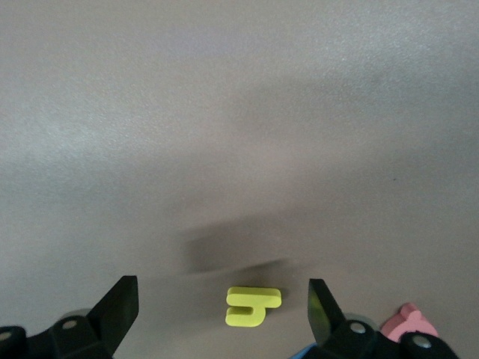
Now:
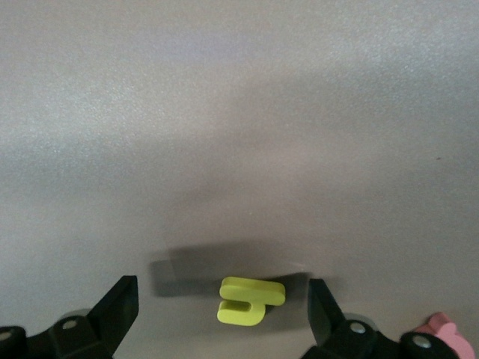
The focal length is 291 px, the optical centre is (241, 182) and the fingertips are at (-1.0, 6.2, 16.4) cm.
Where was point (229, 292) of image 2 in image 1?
[234, 299]
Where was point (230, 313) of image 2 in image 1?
[236, 317]
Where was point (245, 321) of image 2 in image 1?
[249, 323]
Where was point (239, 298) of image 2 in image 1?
[243, 304]
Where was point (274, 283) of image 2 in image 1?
[272, 288]
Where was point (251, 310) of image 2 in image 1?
[254, 313]
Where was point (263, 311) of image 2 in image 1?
[264, 313]
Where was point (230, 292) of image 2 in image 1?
[235, 299]
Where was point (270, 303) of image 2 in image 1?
[269, 306]
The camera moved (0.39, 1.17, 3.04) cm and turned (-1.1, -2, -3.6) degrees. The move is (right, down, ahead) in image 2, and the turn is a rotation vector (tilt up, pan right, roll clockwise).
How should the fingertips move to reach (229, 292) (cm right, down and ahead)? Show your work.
Same point in image 1: (234, 299)
Lens distortion: small
With the camera's turn undone = (234, 299) rotated by (1.1, 2, 3.6) degrees = (237, 292)
Parallax in x = 237 - 229 = 8 px, too small to triangulate
Depth ~ 14.8 cm
Right of the camera = (x - centre x) * depth / focal length = (229 - 241) * 14.8 / 291 = -0.6 cm
Down from the camera = (y - centre y) * depth / focal length = (292 - 182) * 14.8 / 291 = 5.6 cm
Offset = (right, down, depth) - fingertips = (-0.6, 5.6, 14.8) - (-1.0, 6.2, 16.4) = (0.4, -0.6, -1.6) cm
If I closed now, would that point be between the fingertips? yes
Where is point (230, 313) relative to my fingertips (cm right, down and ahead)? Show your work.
Same point in image 1: (236, 317)
Lens distortion: small
With the camera's turn undone = (236, 317) rotated by (1.1, 2, 3.6) degrees = (238, 310)
Parallax in x = 238 - 230 = 8 px, too small to triangulate
Depth ~ 15.1 cm
Right of the camera = (x - centre x) * depth / focal length = (230 - 241) * 15.1 / 291 = -0.6 cm
Down from the camera = (y - centre y) * depth / focal length = (313 - 182) * 15.1 / 291 = 6.8 cm
Offset = (right, down, depth) - fingertips = (-0.6, 6.8, 15.1) - (-1.0, 6.2, 16.4) = (0.4, 0.6, -1.3) cm
If I closed now, would that point be between the fingertips? yes
